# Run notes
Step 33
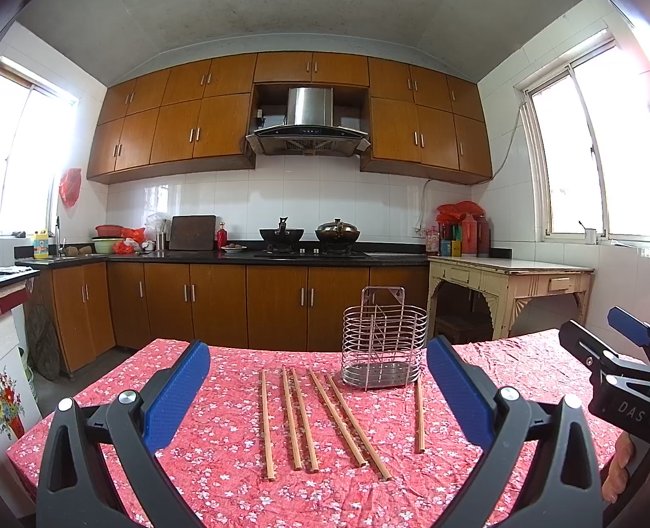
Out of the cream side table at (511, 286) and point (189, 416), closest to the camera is point (189, 416).
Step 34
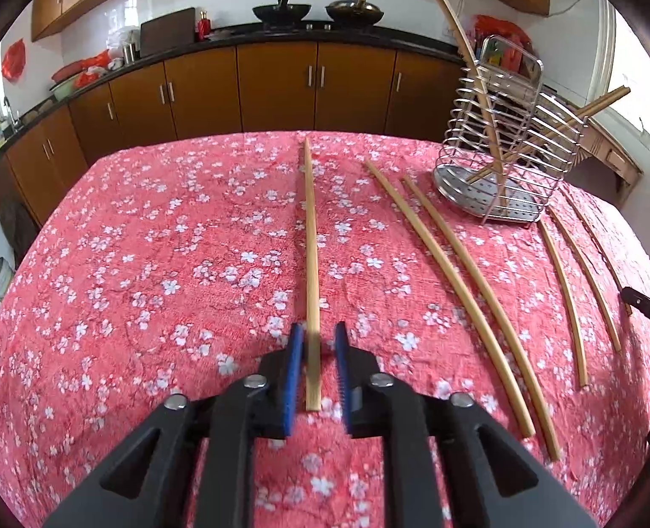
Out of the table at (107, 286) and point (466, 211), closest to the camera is the table at (107, 286).
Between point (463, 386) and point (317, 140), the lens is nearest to point (463, 386).
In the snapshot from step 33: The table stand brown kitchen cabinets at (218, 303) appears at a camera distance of 1.5 m.
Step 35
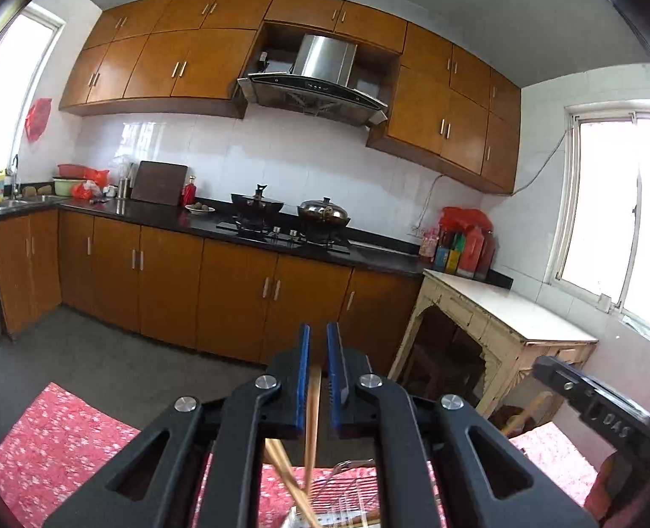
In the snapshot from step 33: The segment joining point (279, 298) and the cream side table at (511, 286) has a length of 1.2 m.
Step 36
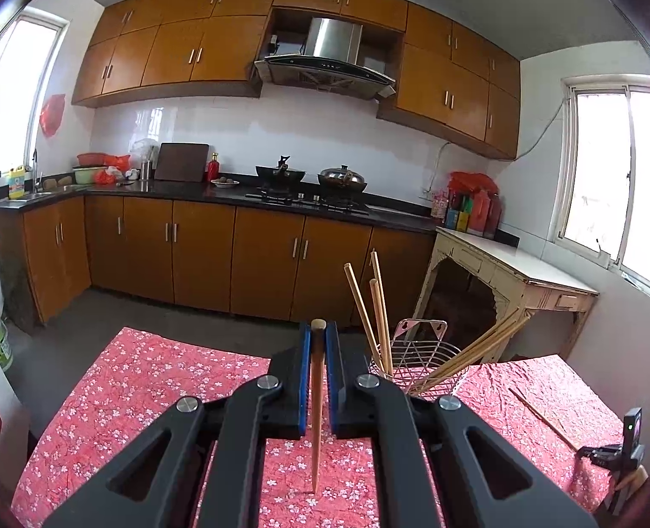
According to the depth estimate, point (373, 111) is 1.6 m from the camera.
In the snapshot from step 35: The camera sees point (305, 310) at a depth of 1.3 m.
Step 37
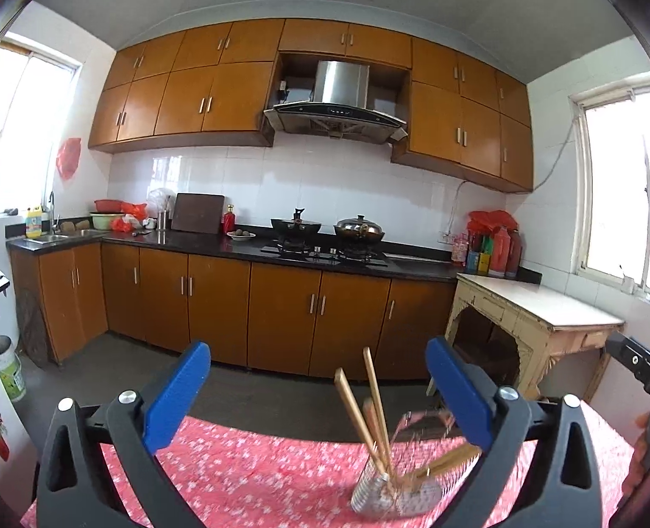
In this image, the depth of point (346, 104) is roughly 1.4 m.
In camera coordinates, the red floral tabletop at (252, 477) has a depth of 0.3 m.
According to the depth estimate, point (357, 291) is 1.3 m from the camera.
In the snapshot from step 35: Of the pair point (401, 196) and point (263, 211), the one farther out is point (401, 196).
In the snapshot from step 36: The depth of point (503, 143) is 1.5 m.
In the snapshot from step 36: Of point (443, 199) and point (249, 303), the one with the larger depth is point (443, 199).
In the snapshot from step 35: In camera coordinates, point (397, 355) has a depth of 1.4 m.
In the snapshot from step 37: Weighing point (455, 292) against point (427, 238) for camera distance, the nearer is point (455, 292).
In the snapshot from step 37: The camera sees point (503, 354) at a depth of 1.1 m.
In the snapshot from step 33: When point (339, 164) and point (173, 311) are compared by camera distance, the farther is point (339, 164).
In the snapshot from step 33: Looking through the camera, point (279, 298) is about 1.5 m away.
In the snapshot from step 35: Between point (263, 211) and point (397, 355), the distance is 1.1 m.
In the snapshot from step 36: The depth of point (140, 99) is 1.3 m.
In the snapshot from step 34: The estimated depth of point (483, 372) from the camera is 0.1 m.
